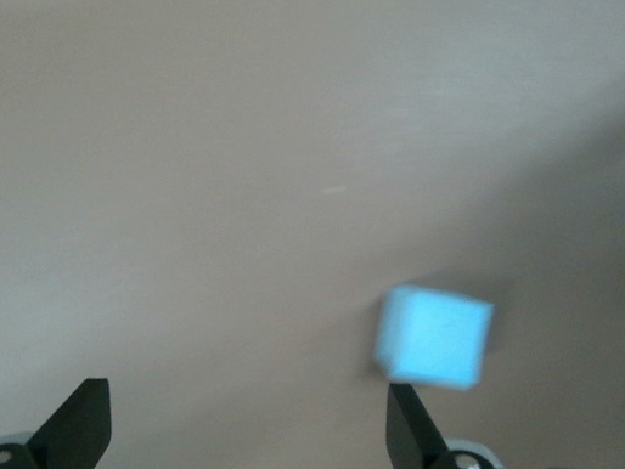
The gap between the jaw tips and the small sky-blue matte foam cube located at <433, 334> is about 22.2 cm.
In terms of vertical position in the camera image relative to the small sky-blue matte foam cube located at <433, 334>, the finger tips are further down.
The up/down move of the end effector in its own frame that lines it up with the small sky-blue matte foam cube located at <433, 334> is 3.0 cm down.
